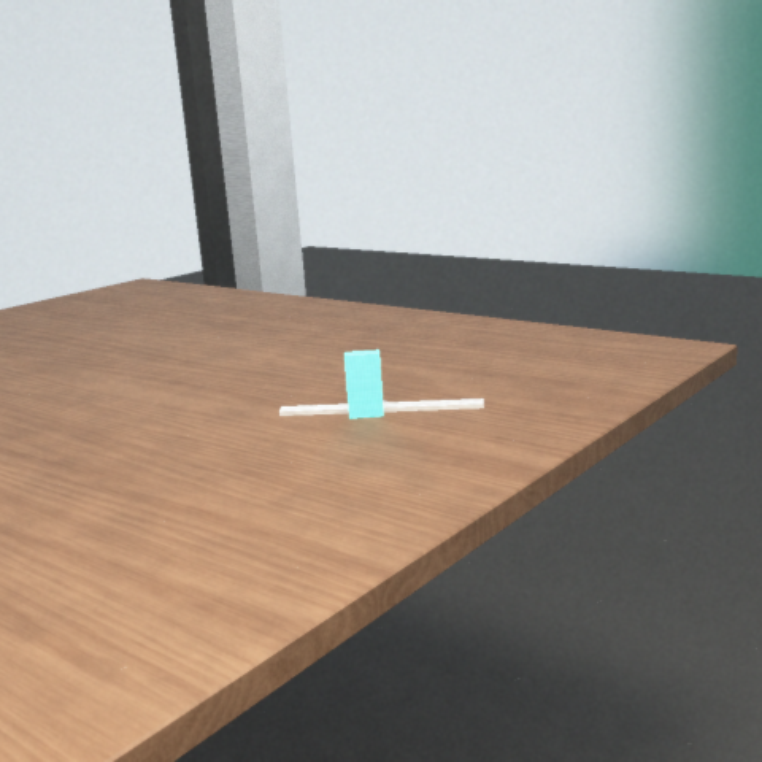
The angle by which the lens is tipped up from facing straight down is 73 degrees.
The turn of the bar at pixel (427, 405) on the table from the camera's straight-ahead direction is 84 degrees.
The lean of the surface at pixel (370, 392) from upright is 0 degrees.
